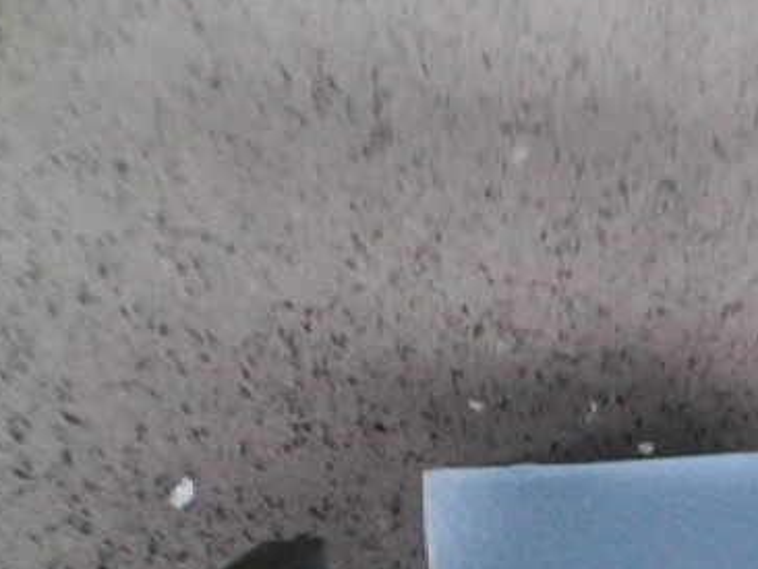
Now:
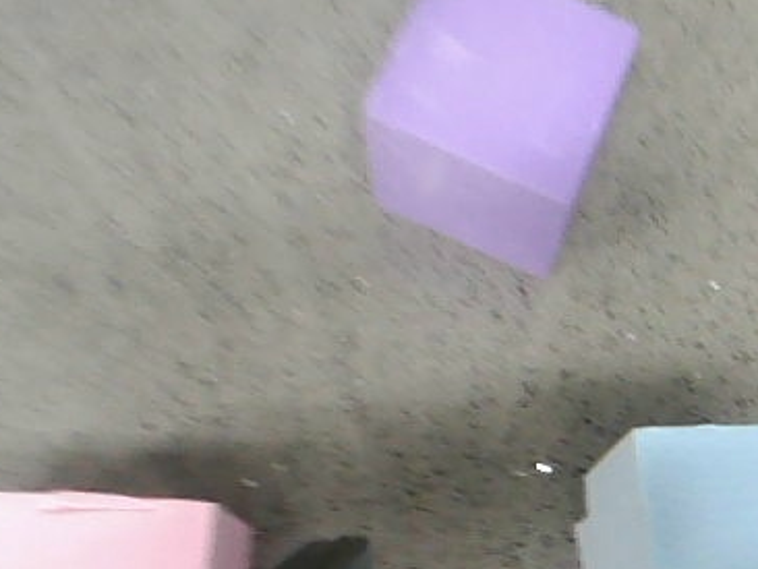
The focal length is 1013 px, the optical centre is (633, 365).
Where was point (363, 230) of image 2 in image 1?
out of view
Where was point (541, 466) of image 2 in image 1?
out of view
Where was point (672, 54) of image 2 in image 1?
out of view
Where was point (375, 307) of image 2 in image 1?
out of view
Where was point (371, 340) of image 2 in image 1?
out of view
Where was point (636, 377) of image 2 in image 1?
out of view
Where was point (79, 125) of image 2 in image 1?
out of view
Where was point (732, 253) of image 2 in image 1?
out of view
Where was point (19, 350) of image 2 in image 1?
out of view
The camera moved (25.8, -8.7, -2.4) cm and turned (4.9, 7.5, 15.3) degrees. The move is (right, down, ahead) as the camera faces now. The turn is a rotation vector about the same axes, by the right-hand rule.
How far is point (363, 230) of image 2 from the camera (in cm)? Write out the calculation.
Match in image 1: out of view, so can't triangulate
Depth ≈ 32.3 cm
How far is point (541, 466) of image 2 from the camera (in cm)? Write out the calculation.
Match in image 1: out of view, so can't triangulate
Depth ≈ 31.5 cm
